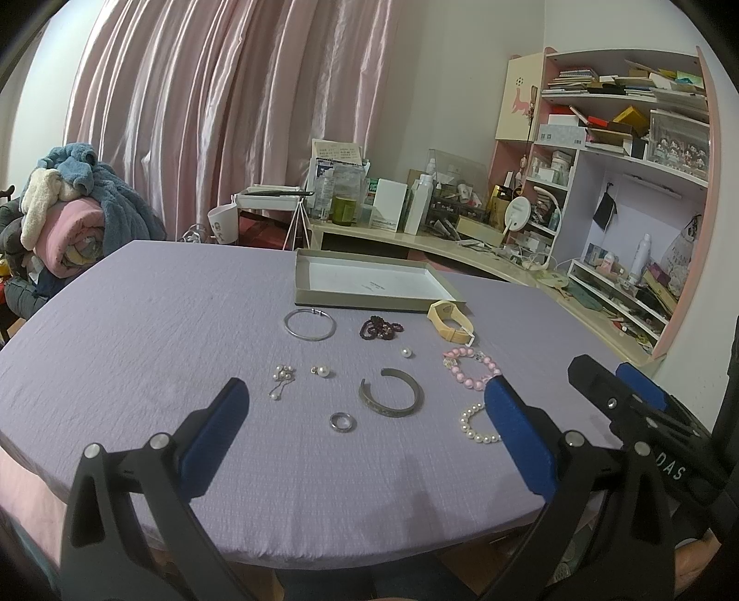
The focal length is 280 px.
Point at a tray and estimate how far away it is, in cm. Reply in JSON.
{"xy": [329, 278], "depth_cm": 52.6}
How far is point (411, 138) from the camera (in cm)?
118.2
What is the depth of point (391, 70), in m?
0.98
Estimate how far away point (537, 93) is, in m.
0.89
